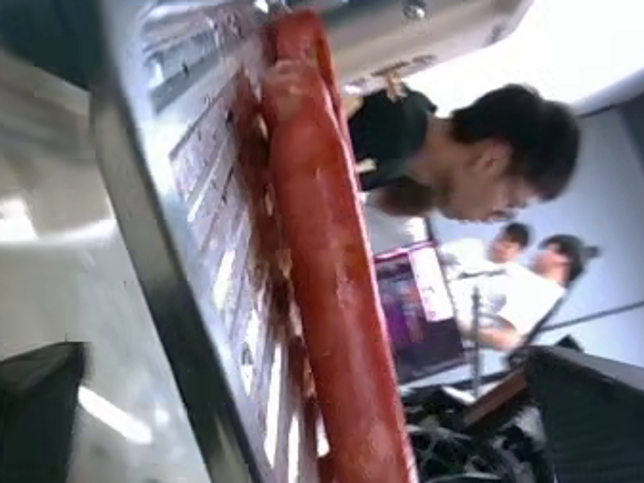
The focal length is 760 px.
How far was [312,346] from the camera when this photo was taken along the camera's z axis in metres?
0.139

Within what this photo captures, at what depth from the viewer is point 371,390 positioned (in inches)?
5.44

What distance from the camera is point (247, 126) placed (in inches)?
5.80

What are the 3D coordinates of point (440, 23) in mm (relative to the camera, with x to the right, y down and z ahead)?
(48, -89, 325)

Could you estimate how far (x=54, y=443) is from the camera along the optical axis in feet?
0.269

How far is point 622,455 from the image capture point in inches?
3.22

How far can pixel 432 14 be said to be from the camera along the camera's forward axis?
318 millimetres

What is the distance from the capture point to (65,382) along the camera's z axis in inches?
3.40

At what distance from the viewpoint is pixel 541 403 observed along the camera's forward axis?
104 mm

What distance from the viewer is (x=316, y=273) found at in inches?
5.44
